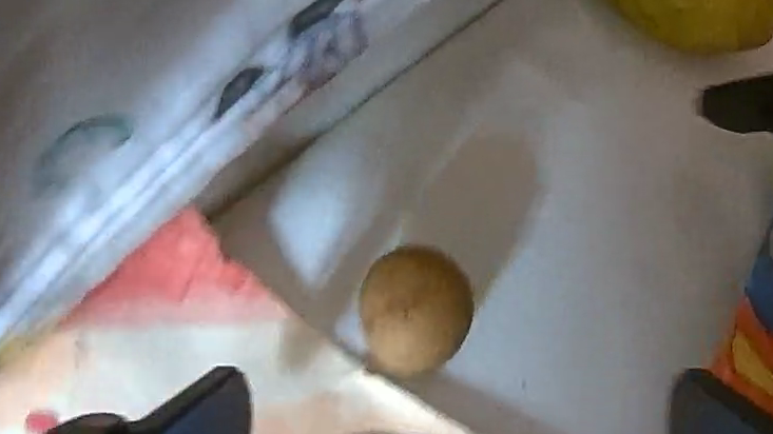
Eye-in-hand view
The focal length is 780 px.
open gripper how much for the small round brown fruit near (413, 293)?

roughly 26 mm

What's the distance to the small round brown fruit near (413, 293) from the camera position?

Close to 168 mm.

